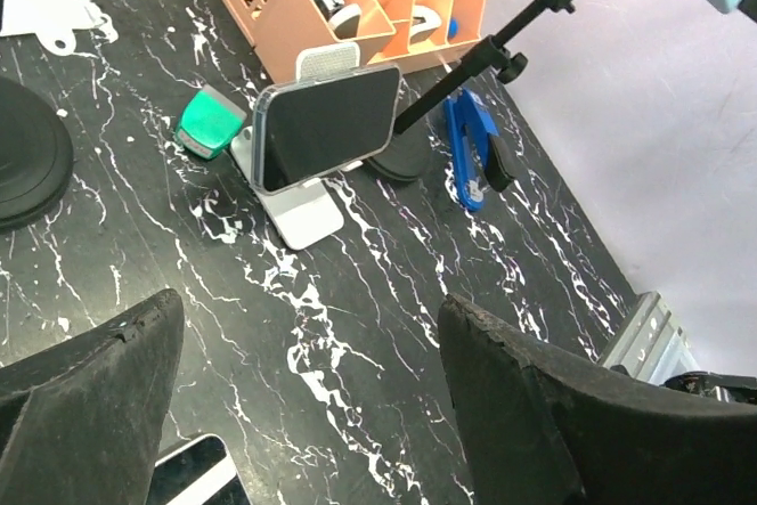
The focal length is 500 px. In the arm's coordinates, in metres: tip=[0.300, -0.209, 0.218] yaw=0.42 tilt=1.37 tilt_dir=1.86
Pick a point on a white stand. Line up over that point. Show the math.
White stand: at (303, 212)
Going straight down, the gripper lands at: (136, 396)
Error right in the image ≈ 0.112 m
Error up in the image ≈ 0.161 m
Image right, in the arm's axes = (cos(yaw), sin(yaw)) = (cos(0.42), sin(0.42)) = (0.913, 0.408)
Image up, in the arm's axes = (-sin(yaw), cos(yaw)) = (-0.408, 0.913)
Move = error right × image right + error up × image up = 0.112 × (0.913, 0.408) + 0.161 × (-0.408, 0.913) = (0.037, 0.193) m
Goal = tip + move = (0.300, -0.209) + (0.037, 0.193) = (0.337, -0.016) m
Distance to move = √(0.037² + 0.193²) = 0.197 m
Lined up to begin with (within 0.02 m)? 0.197 ≥ 0.02, so no
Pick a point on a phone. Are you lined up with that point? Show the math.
Phone: at (324, 117)
Going straight down, the gripper lands at: (136, 396)
Error right in the image ≈ 0.076 m
Error up in the image ≈ 0.183 m
Image right, in the arm's axes = (cos(yaw), sin(yaw)) = (cos(0.42), sin(0.42)) = (0.913, 0.408)
Image up, in the arm's axes = (-sin(yaw), cos(yaw)) = (-0.408, 0.913)
Move = error right × image right + error up × image up = 0.076 × (0.913, 0.408) + 0.183 × (-0.408, 0.913) = (-0.005, 0.198) m
Goal = tip + move = (0.300, -0.209) + (-0.005, 0.198) = (0.295, -0.011) m
Distance to move = √((-0.005)² + 0.198²) = 0.198 m
Lined up (within 0.02 m)? 0.198 ≥ 0.02, so no
